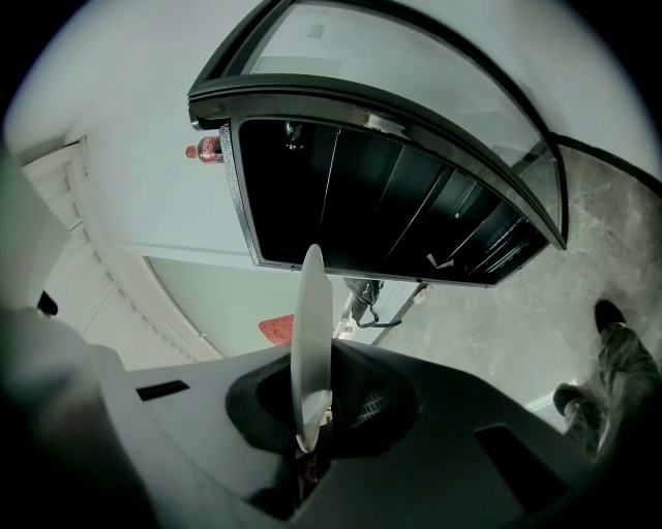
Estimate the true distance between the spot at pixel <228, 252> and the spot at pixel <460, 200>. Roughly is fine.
122cm
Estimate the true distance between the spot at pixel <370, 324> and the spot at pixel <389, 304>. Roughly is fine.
30cm
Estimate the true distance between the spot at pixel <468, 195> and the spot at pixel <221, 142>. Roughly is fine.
84cm
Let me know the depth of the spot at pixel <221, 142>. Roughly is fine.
17cm
